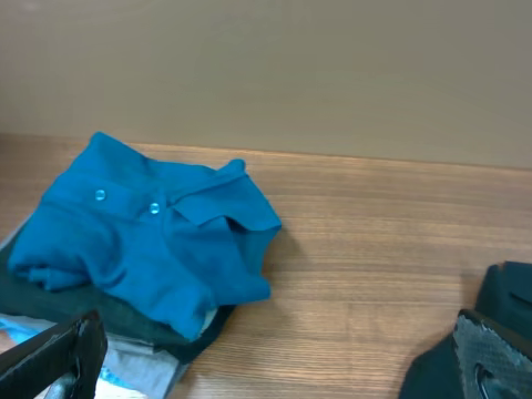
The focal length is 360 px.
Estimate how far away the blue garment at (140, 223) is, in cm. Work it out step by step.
Physical size ≈ 24.7 cm
Opposite edges: (46, 191), (260, 265)
Apparent size = sqrt((260 - 46)^2 + (265 - 191)^2) = 226 px
Depth = focal length * physical size / apparent size = 360 * 24.7 / 226 = 39.3 cm
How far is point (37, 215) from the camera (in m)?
0.366
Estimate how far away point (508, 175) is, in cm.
63.4
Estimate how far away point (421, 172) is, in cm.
63.1
